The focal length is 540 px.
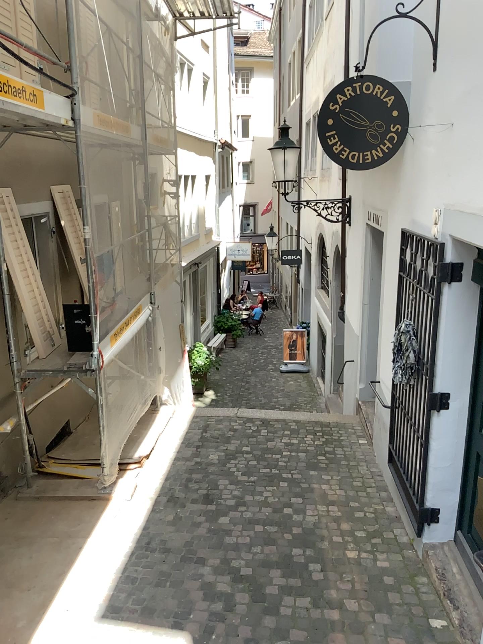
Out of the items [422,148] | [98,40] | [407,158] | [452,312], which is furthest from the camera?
[98,40]

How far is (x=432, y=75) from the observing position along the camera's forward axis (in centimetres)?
340

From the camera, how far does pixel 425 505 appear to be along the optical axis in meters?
3.80

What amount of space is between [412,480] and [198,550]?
1665 millimetres

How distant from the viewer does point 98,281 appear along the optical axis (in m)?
4.73

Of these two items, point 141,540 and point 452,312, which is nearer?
point 452,312

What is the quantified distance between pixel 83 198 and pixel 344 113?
2.28m

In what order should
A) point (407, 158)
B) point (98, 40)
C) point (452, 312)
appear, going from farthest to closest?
1. point (98, 40)
2. point (407, 158)
3. point (452, 312)

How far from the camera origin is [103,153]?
460 centimetres

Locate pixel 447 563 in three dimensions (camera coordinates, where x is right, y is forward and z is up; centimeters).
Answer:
(136, 357, -162)

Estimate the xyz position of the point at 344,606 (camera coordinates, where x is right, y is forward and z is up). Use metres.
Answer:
(0.63, 3.30, -1.75)

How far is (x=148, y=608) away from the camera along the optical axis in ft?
10.7

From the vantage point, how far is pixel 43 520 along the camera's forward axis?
428cm

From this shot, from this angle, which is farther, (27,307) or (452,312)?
(27,307)

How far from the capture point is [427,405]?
3.56m

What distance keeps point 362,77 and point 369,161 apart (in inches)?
21.5

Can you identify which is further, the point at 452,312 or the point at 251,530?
the point at 251,530

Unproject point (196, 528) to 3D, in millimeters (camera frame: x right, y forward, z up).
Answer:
(-364, 4230, -1638)

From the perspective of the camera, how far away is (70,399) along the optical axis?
4.88 meters

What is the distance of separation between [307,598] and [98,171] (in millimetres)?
3616

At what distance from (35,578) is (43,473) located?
5.15ft

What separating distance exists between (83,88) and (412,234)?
279cm

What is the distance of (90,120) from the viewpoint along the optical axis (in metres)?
4.38
